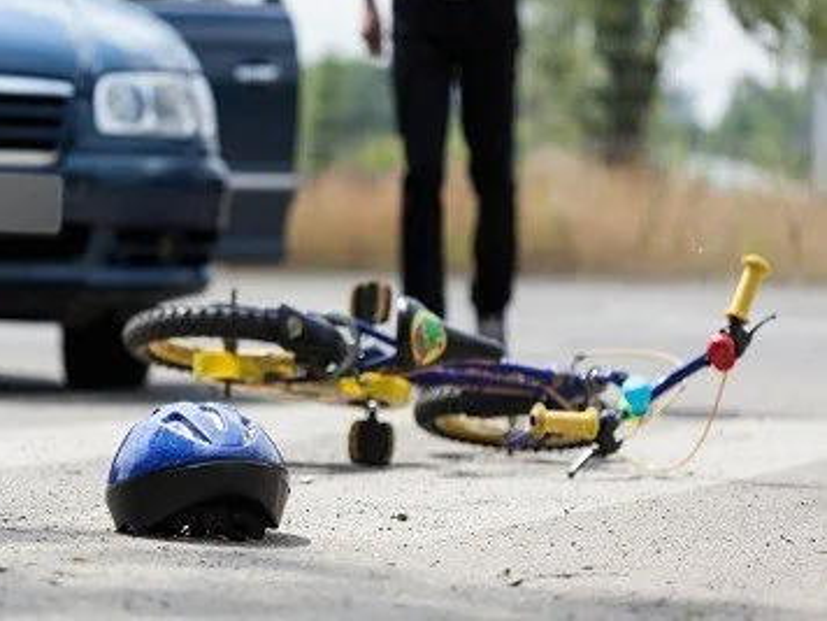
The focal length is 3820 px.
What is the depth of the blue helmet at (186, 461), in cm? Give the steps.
Edge pixels: (107, 472), (288, 473)
Actual span ~ 30.5 cm
Span in the image = sqrt((288 - 107)**2 + (473 - 472)**2) = 181 px
Distance = focal length * actual span / span in the image = 3820 * 30.5 / 181 = 643.7 cm
